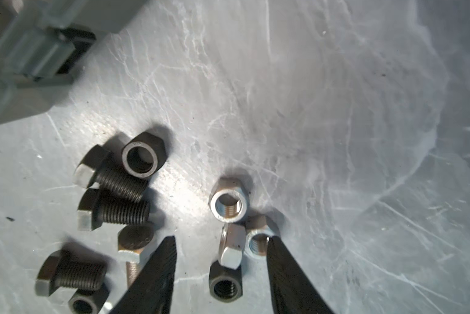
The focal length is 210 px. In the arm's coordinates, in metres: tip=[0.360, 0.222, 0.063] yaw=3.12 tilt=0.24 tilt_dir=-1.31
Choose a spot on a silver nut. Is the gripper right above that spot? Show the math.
Silver nut: at (229, 197)
Where the gripper would land: (223, 194)
Error right in the image ~ 0.004 m
Error up in the image ~ -0.003 m
Image right, in the arm's axes = (cos(yaw), sin(yaw)) = (cos(3.12), sin(3.12)) = (-1.000, 0.022)
Image up, in the arm's axes = (-sin(yaw), cos(yaw)) = (-0.022, -1.000)
Move = error right * image right + error up * image up = 0.004 * (-1.000, 0.022) + (-0.003) * (-0.022, -1.000) = (-0.004, 0.003) m
Target = tip + move = (0.360, 0.222) + (-0.004, 0.003) = (0.356, 0.225) m
Distance to move = sqrt((-0.004)**2 + 0.003**2) = 0.005 m
Lined up (within 0.02 m)? 0.005 < 0.02, so yes
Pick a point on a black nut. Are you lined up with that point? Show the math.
Black nut: at (225, 277)
Where the gripper would land: (223, 194)
Error right in the image ~ 0.002 m
Error up in the image ~ -0.053 m
Image right, in the arm's axes = (cos(yaw), sin(yaw)) = (cos(3.12), sin(3.12)) = (-1.000, 0.022)
Image up, in the arm's axes = (-sin(yaw), cos(yaw)) = (-0.022, -1.000)
Move = error right * image right + error up * image up = 0.002 * (-1.000, 0.022) + (-0.053) * (-0.022, -1.000) = (-0.001, 0.053) m
Target = tip + move = (0.360, 0.222) + (-0.001, 0.053) = (0.359, 0.275) m
Distance to move = sqrt((-0.001)**2 + 0.053**2) = 0.053 m
Lined up (within 0.02 m)? 0.053 >= 0.02, so no
